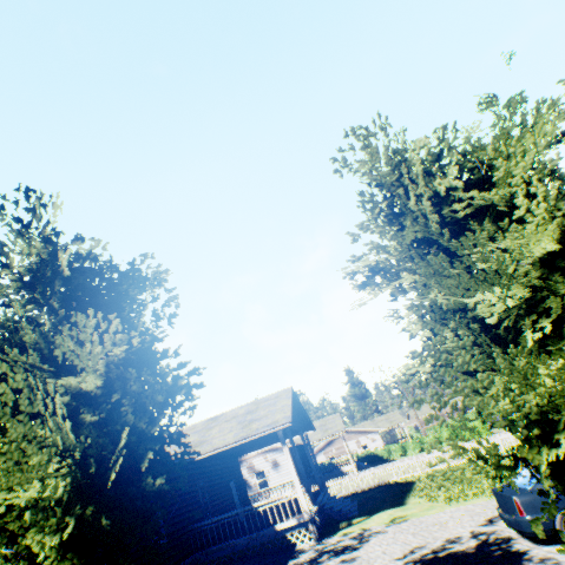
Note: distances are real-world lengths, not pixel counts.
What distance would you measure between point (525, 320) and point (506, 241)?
1.00 m

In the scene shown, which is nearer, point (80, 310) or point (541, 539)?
point (80, 310)

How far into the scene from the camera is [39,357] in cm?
513

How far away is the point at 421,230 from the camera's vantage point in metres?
5.28

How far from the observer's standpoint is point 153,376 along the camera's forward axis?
5.42m

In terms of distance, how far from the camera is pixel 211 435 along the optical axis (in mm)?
17329

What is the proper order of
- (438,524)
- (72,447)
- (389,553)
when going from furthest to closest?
(438,524) → (389,553) → (72,447)

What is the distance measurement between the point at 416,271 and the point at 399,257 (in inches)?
14.9

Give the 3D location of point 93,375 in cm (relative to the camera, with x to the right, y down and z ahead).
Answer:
(-250, 124, 472)

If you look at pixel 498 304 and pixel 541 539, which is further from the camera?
pixel 541 539

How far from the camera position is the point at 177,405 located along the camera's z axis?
5197mm

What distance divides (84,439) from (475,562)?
8967 millimetres

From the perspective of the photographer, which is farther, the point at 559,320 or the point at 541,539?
the point at 541,539

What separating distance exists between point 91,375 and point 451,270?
5032mm

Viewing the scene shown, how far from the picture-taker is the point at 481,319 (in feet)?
17.4

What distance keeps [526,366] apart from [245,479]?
32503mm

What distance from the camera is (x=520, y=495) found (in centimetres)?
892

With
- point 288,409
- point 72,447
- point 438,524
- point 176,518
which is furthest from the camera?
point 288,409

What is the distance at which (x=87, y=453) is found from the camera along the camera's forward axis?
4513mm

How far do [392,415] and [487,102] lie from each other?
57.0m

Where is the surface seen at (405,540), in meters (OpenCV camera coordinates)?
(3.66, 7.87, 11.51)

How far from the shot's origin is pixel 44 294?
18.8 ft

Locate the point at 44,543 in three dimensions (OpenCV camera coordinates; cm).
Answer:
(-270, 296, 392)
